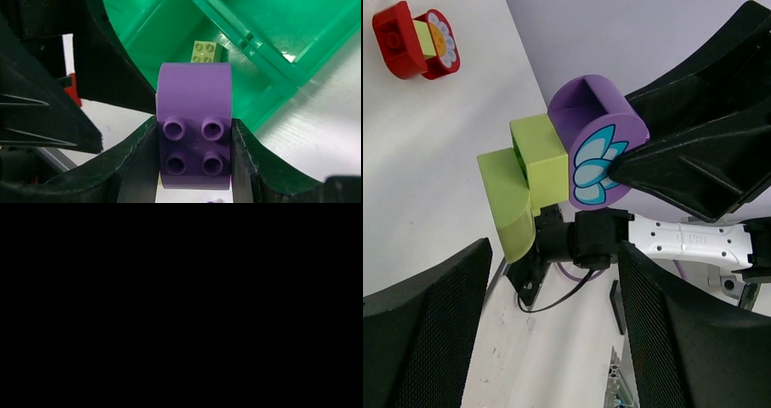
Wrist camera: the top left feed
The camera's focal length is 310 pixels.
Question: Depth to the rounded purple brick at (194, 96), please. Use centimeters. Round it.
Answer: It's 13 centimeters away.

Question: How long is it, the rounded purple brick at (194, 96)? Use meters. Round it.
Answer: Approximately 0.06 meters.

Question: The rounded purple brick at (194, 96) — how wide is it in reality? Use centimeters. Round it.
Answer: Around 3 centimeters across.

